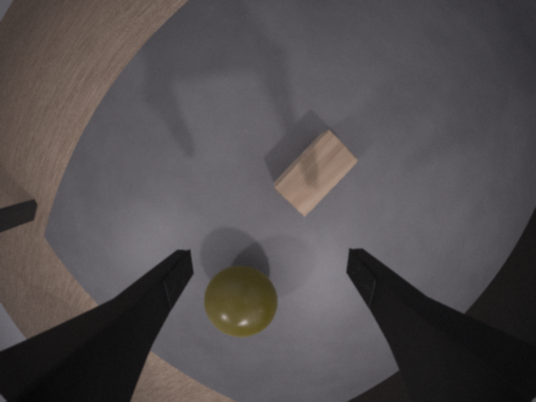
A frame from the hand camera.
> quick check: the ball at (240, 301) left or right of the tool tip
Left, as far as I can tell.
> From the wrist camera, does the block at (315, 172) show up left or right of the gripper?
For the block at (315, 172), it's right.
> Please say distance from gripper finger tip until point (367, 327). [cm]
Around 22.2 cm to point (367, 327).
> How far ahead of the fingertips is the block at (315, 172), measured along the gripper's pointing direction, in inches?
Looks like 2.4 in.
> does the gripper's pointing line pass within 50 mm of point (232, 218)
yes
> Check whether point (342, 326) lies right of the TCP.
yes
